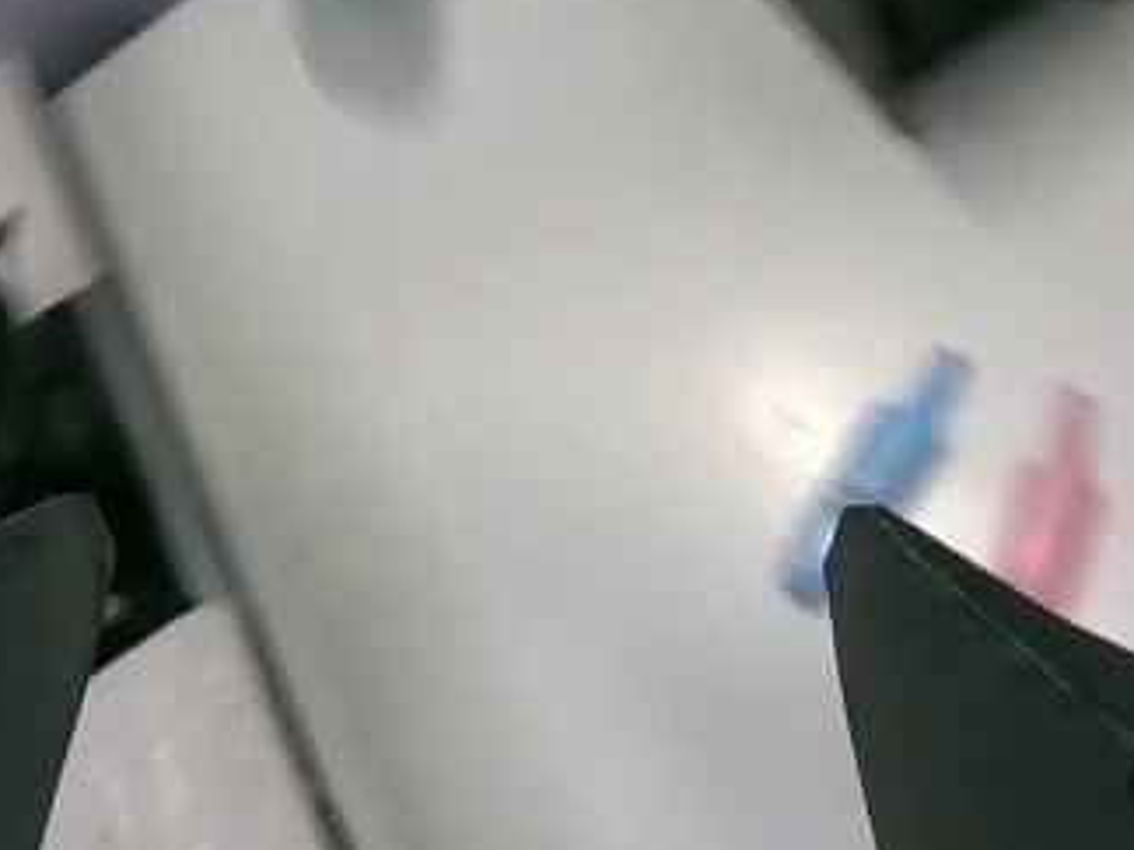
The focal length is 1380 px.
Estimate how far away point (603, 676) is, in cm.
54.1
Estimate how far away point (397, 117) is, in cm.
69.7
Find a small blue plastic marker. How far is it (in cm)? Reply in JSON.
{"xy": [890, 452], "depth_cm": 51.8}
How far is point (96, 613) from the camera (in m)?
0.152
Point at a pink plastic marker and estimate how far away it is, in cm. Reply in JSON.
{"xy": [1055, 508], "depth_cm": 49.3}
